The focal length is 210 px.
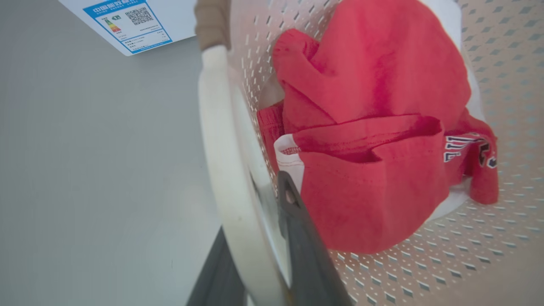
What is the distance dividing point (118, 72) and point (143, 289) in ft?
0.74

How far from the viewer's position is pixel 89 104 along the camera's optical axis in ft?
0.65

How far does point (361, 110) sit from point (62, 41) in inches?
11.09

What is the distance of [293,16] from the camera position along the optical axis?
0.14m

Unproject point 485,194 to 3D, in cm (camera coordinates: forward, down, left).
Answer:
(16.9, 4.2, -18.5)

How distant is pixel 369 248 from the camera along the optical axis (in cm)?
13.8

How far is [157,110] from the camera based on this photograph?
0.671 ft

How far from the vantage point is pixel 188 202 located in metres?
0.21

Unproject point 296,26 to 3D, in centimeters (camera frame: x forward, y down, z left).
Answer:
(14.5, -8.4, -1.9)

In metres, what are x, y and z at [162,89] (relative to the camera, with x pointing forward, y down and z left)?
(0.204, -0.056, 0.108)

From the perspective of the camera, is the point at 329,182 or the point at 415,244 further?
the point at 415,244

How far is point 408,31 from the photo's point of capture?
0.451ft

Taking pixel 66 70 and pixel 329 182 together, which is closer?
pixel 329 182

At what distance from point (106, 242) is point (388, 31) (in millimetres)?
317

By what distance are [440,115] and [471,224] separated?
0.10 metres

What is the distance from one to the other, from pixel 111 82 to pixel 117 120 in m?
0.04

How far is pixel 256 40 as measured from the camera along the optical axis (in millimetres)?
126

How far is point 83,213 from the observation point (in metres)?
0.20

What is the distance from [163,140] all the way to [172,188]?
4.9 cm

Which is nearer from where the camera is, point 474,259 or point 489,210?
point 474,259

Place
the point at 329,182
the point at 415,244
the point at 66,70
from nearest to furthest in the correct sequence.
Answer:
the point at 329,182
the point at 415,244
the point at 66,70

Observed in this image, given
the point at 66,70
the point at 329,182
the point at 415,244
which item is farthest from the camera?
the point at 66,70

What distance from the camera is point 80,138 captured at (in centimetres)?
19.7
